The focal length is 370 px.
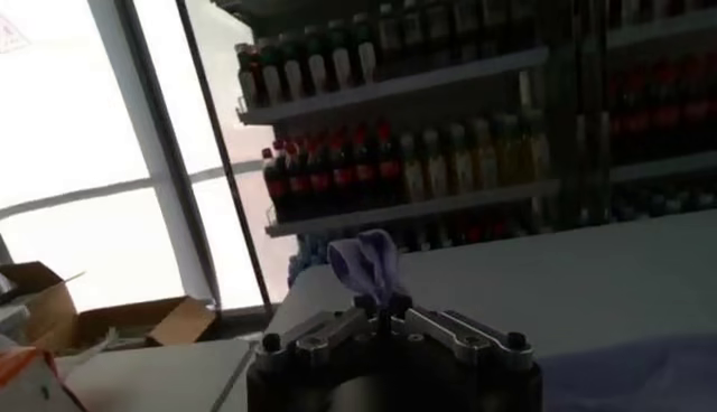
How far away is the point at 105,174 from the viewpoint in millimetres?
1971

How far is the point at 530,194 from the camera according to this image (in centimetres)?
105.8

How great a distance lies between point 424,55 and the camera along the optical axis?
1050 mm

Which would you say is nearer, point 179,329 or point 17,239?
point 179,329

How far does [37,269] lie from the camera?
6.507 ft

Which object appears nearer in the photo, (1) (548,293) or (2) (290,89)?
(1) (548,293)

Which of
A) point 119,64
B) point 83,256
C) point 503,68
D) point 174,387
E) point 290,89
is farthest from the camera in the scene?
point 83,256

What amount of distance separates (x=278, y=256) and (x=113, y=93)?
4.120ft

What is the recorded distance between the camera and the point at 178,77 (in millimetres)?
1757

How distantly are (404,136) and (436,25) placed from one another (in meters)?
0.31

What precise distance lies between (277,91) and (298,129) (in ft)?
1.13

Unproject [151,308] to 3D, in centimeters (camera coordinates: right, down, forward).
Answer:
(-121.0, 56.4, 214.8)

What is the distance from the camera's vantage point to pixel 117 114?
1865 mm

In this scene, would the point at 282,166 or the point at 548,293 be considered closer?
the point at 548,293

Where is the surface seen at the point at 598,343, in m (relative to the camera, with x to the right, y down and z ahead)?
(0.224, 0.122, 0.342)

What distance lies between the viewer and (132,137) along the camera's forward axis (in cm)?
189.1

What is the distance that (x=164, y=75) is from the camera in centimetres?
176.0

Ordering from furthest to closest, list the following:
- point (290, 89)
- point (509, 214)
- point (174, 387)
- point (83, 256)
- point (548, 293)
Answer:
point (83, 256)
point (509, 214)
point (290, 89)
point (548, 293)
point (174, 387)

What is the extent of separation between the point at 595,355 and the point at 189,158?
1924mm

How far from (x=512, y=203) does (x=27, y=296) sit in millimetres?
2449

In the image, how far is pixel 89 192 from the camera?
2015 mm

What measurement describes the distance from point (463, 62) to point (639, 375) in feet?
3.02

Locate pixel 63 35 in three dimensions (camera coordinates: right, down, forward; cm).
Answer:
(-142.8, -85.3, 177.1)
